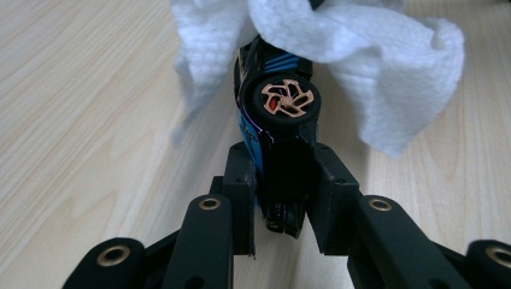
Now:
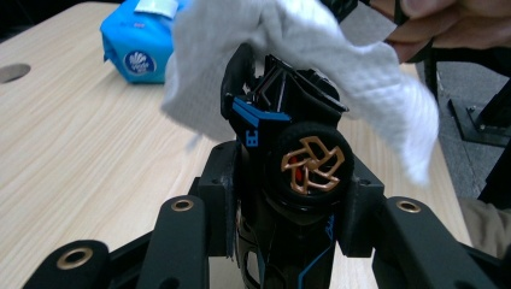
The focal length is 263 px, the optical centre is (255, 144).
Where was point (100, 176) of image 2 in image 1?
[113, 67]
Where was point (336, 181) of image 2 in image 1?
moved
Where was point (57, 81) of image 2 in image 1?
out of view
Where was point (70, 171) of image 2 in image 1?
[79, 63]
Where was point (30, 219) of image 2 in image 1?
[39, 108]
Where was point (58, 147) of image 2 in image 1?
[64, 41]
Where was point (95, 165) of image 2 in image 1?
[107, 57]
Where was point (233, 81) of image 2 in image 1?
moved
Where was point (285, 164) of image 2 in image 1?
moved
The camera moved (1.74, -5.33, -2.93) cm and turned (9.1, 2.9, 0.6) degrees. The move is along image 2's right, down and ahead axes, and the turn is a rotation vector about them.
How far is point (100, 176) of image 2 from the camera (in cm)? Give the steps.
In image 1: (113, 67)
Lens distortion: small
Corrected for the turn = (113, 67) rotated by (-9.1, -2.9, -0.6) degrees = (100, 111)
Parallax in y = 111 - 176 = -65 px
Pixels from centre = 111 - 144 = -33 px
Depth = (focal length * move down - pixels from centre * move ahead) / parallax = (263 * (-5.33) - (-33) * (-2.93)) / (-65) = (-1401.79 - 96.69) / (-65) = -1498.48 / (-65) = 23.1 cm
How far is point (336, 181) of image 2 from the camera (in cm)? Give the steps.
In image 1: it moved, so can't triangulate
Estimated depth ~ 7.6 cm
